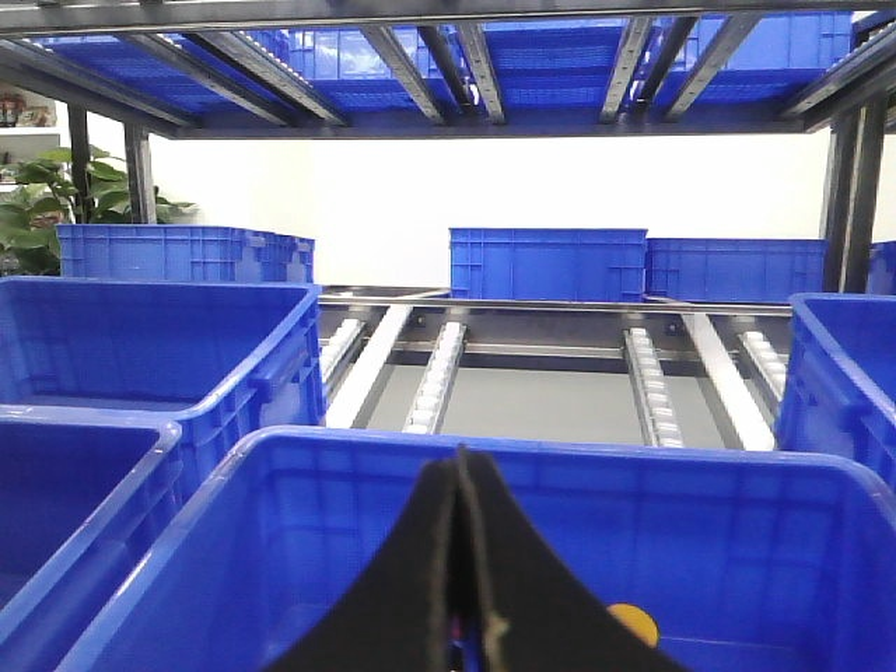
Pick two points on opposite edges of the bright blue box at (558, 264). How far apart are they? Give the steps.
Actual size ≈ 41.5 cm
Opposite edges: (451, 263), (642, 266)
Apparent size = √((642 − 451)² + (266 − 263)²) = 191 px
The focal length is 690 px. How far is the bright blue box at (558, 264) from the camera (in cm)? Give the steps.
Depth = focal length × actual size ÷ apparent size = 690 × 41.5 ÷ 191 = 149.9 cm
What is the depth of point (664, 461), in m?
0.47
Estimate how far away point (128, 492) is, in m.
0.45
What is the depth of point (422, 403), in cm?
89.7
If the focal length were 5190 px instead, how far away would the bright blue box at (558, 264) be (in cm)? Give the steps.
Depth = focal length × actual size ÷ apparent size = 5190 × 41.5 ÷ 191 = 1127.7 cm
